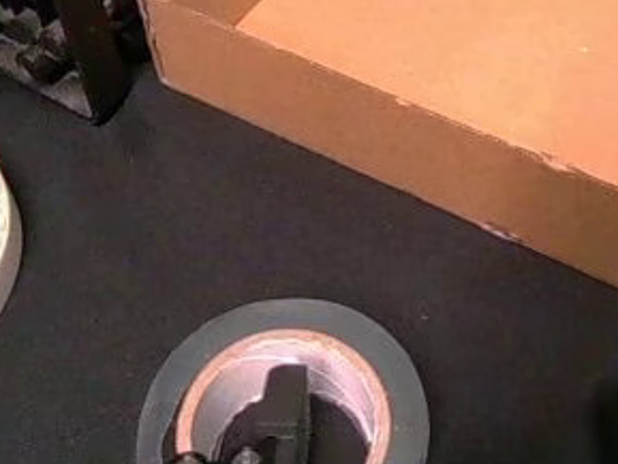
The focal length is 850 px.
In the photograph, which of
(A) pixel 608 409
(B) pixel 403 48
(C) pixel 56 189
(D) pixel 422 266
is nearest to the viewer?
(A) pixel 608 409

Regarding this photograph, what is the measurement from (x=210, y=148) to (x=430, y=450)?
11.1 cm

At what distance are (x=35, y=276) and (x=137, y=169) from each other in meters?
0.04

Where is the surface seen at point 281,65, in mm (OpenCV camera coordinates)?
(-7, -45, 229)

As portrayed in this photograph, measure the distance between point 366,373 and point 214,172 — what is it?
0.287 feet

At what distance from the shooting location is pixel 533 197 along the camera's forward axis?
21.1 cm

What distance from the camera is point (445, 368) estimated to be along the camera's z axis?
0.21 m

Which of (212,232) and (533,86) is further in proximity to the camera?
(533,86)

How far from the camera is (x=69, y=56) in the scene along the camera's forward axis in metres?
0.25

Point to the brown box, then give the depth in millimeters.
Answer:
(559, 24), 277 millimeters

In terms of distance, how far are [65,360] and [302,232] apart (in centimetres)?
6.7

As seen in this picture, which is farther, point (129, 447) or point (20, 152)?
point (20, 152)

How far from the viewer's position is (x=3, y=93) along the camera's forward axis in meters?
0.28

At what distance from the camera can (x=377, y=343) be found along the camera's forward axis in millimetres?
199

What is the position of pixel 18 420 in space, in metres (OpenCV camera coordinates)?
(-0.066, 0.043, 0.212)

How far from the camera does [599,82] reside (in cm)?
26.1

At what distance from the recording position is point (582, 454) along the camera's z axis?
194mm

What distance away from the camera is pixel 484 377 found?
0.21 meters
